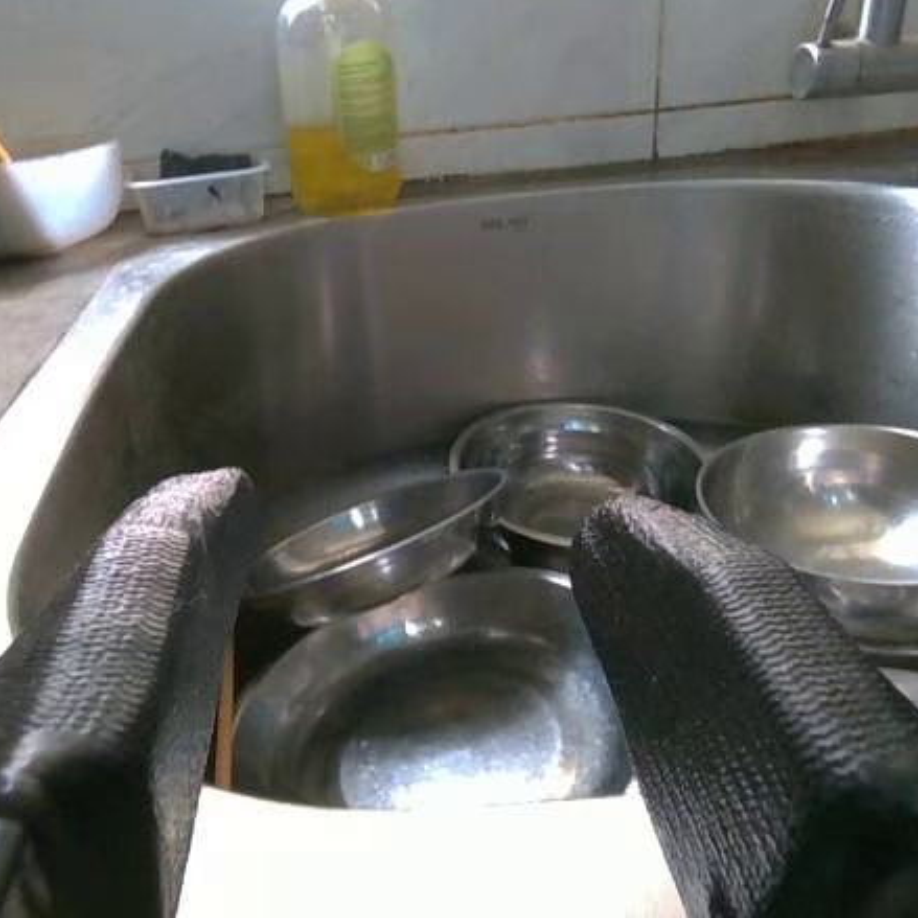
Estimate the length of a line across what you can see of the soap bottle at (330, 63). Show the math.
Actual size ≈ 6.7 cm
Endpoints: (281, 68), (391, 59)
Size in the image = √((391 − 281)² + (68 − 59)²) = 110 px
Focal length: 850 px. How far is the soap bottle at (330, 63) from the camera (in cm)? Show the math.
Depth = focal length × actual size / size in the image = 850 × 6.7 / 110 = 51.8 cm
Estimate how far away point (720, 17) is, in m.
0.565
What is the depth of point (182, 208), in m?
0.507
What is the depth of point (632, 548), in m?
0.093
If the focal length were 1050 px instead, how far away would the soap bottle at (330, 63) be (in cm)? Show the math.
Depth = focal length × actual size / size in the image = 1050 × 6.7 / 110 = 64.0 cm
